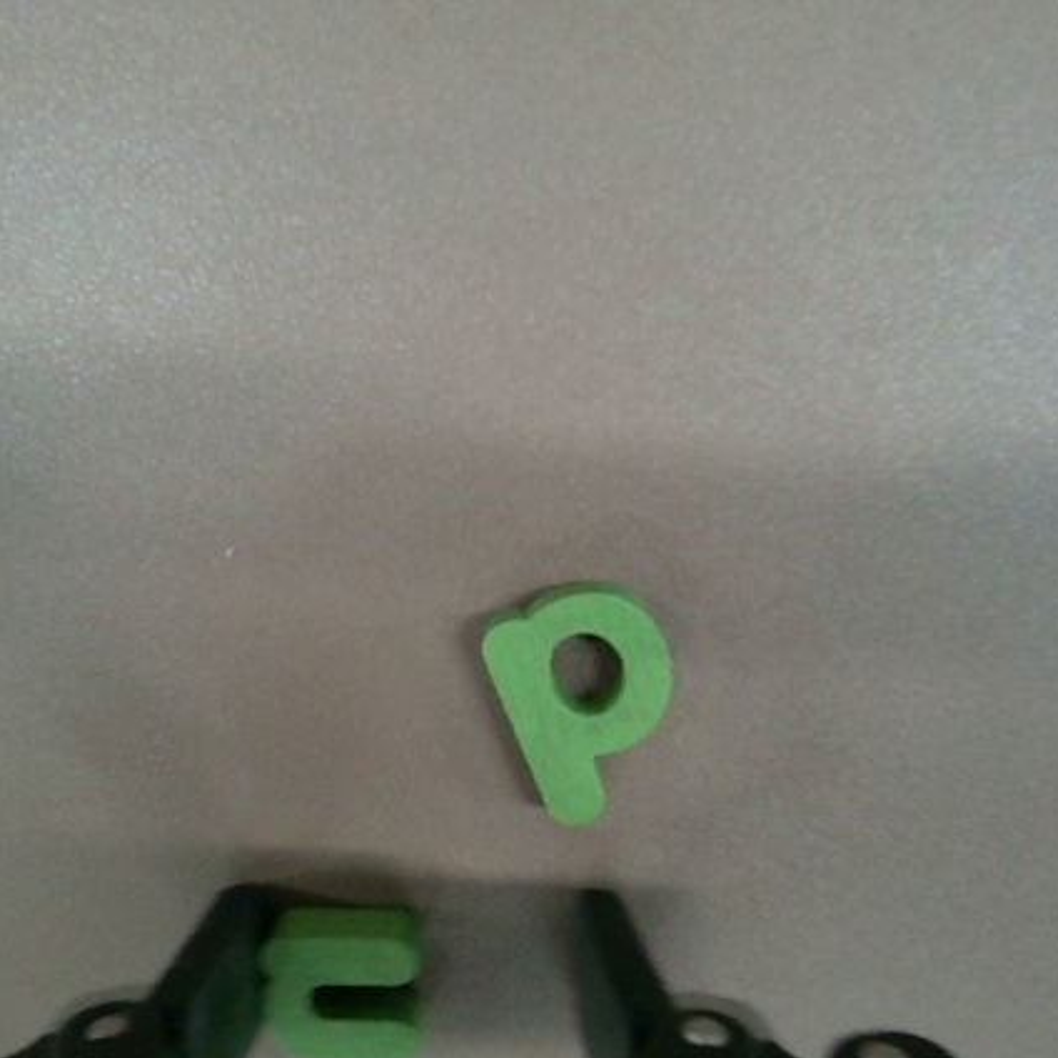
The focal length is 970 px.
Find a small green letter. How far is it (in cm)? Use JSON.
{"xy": [560, 729], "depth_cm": 13.6}
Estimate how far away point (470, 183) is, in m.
0.128
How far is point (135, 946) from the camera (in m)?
0.154
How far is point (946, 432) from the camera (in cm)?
13.2
